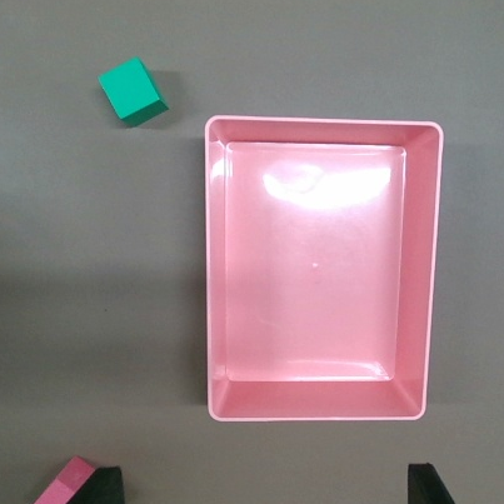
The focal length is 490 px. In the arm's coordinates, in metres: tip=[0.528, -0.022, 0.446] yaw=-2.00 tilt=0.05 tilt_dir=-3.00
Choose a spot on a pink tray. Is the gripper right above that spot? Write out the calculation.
Pink tray: at (428, 258)
Where the gripper would land: (276, 286)
Gap right in the picture ≈ 0.167 m
Gap up in the picture ≈ 0.040 m
Picture right, in the arm's axes = (cos(yaw), sin(yaw)) = (cos(-2.00), sin(-2.00)) = (-0.416, -0.909)
Picture up, in the arm's axes = (-sin(yaw), cos(yaw)) = (0.909, -0.416)
Move = gap right × picture right + gap up × picture up = 0.167 × (-0.416, -0.909) + 0.040 × (0.909, -0.416) = (-0.033, -0.168) m
Goal = tip + move = (0.528, -0.022) + (-0.033, -0.168) = (0.495, -0.190) m
Distance to move = √((-0.033)² + (-0.168)²) = 0.171 m
Lined up (within 0.02 m)? 0.171 ≥ 0.02, so no
